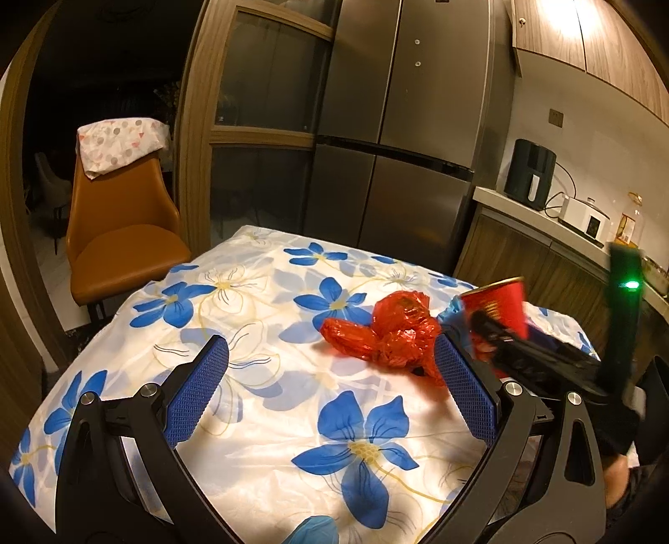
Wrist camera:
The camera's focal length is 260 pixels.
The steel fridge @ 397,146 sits 805mm from the camera.
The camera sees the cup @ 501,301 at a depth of 170mm.
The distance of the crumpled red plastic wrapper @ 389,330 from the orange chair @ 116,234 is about 1028mm.
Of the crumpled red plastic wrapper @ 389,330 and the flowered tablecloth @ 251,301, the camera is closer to the crumpled red plastic wrapper.
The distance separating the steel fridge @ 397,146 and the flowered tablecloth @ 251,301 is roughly 778mm.
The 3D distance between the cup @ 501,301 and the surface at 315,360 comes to 165mm.
